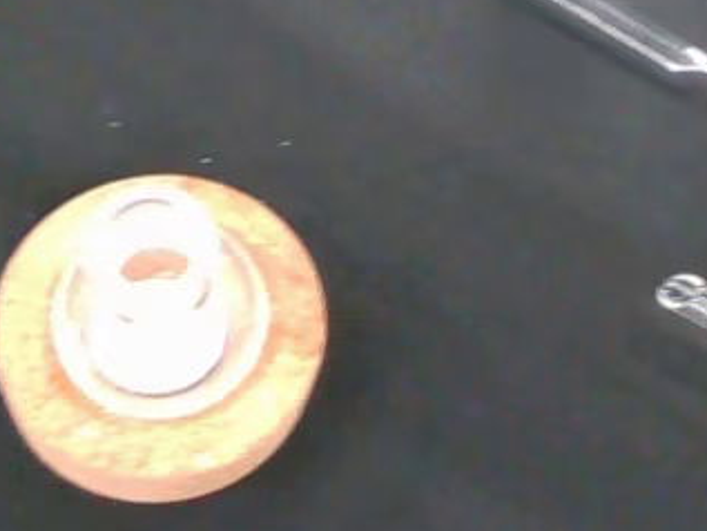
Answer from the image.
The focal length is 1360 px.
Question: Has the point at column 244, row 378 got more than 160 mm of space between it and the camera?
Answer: yes

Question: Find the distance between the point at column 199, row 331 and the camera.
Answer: Somewhere near 33.1 cm.

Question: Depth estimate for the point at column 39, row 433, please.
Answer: 34.0 cm from the camera.

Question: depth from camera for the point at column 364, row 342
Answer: Roughly 37.9 cm from the viewpoint.

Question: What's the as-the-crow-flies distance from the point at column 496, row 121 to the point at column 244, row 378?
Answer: Somewhere around 11.9 cm.

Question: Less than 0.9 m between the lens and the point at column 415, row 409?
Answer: yes

